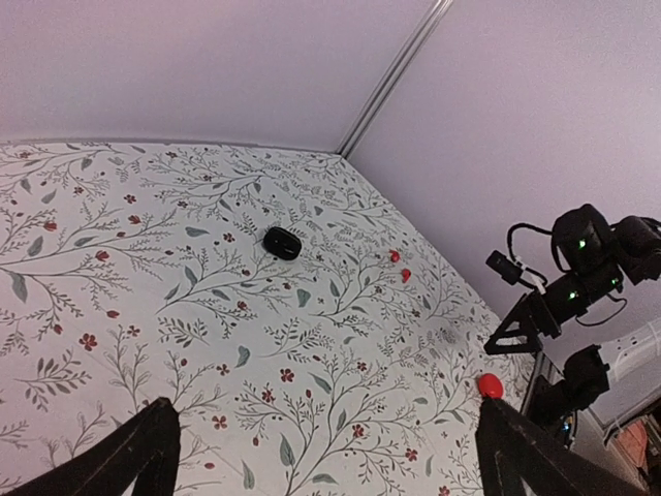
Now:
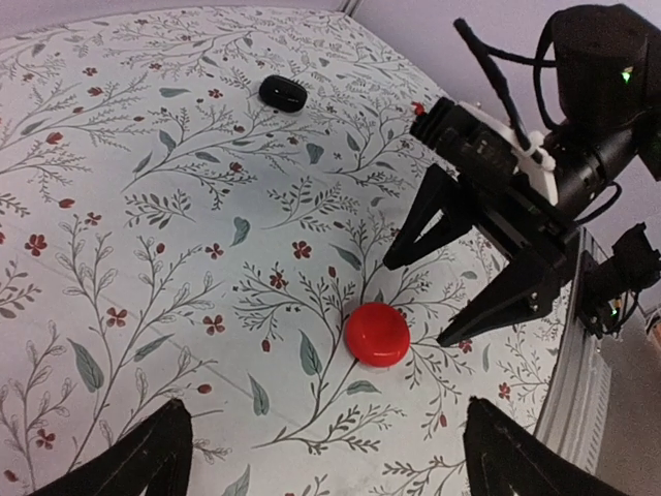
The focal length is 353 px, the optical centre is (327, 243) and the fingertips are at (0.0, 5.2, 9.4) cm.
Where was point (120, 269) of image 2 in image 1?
[153, 372]
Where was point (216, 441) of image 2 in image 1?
out of view
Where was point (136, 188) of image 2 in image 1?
[167, 312]
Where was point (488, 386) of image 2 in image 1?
[428, 488]
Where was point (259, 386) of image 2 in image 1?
[249, 469]
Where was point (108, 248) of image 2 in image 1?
[145, 356]
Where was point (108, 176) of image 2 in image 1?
[146, 298]
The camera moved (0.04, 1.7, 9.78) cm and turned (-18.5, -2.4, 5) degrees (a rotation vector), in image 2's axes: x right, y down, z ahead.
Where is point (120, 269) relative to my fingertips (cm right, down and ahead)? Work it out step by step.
Match in image 1: (153, 372)
Lens distortion: noticeable, but triangulation still works here
Corrected for the turn = (153, 372) rotated by (18.5, 2.4, -5) degrees = (188, 264)
Shift in x = 188 - 120 = 68 px
Pixels from centre = 188 - 327 = -139 px
Depth = (focal length * move right - pixels from centre * move ahead) / shift = (353 * 0.04 - (-139) * 9.78) / 68 = (14.12 - (-1359.42)) / 68 = 1373.54 / 68 = 20.2 cm
Right of the camera ≈ -13.5 cm
Down from the camera ≈ 1.7 cm
From the fingertips = (right, down, depth) - fingertips = (-13.5, 1.7, 20.2) - (0.0, 5.2, 9.4) = (-13.5, -3.5, 10.8) cm
Between the fingers? no
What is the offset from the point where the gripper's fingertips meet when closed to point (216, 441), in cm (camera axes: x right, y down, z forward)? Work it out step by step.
Match in image 1: out of view, so can't triangulate
Depth ≈ 17.2 cm
Right of the camera ≈ -6.3 cm
Down from the camera ≈ 11.3 cm
From the fingertips = (right, down, depth) - fingertips = (-6.3, 11.3, 17.2) - (0.0, 5.2, 9.4) = (-6.3, 6.1, 7.8) cm
Between the fingers? no
